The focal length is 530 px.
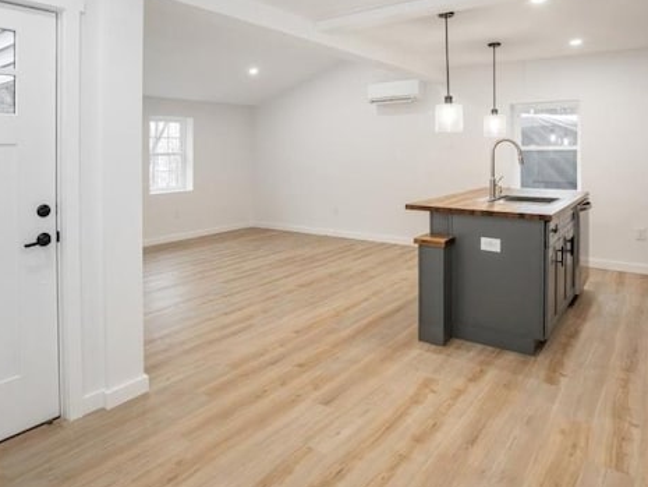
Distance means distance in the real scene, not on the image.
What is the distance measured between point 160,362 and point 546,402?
92.8 inches

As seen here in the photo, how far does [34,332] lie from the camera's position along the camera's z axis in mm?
2522

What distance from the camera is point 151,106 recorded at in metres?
7.87

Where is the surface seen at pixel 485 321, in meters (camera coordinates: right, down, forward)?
(1.15, 0.56, 3.73)

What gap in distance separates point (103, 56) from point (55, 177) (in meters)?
0.66

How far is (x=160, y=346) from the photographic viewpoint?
3711 mm

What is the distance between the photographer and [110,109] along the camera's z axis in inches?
106

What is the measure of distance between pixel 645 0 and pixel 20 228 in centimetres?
469

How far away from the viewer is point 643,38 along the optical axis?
5388 millimetres

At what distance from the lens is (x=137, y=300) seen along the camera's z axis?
2913mm

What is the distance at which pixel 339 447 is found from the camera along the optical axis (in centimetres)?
241

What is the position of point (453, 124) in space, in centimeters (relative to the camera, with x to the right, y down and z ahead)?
(100, -91, 410)

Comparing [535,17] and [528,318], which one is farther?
[535,17]

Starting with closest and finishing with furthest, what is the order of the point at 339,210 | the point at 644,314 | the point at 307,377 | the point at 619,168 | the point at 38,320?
the point at 38,320 → the point at 307,377 → the point at 644,314 → the point at 619,168 → the point at 339,210

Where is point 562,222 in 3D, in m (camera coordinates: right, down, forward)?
(1.77, -0.15, 3.94)

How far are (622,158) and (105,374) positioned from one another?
5868mm

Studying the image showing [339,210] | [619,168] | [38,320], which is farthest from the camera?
[339,210]

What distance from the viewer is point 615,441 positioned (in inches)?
97.1

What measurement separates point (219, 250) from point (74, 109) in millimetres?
5024

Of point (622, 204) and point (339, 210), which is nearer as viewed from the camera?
point (622, 204)

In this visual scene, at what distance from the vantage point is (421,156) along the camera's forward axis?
7674 millimetres

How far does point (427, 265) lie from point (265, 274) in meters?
2.67

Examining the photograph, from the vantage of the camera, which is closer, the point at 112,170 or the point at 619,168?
the point at 112,170
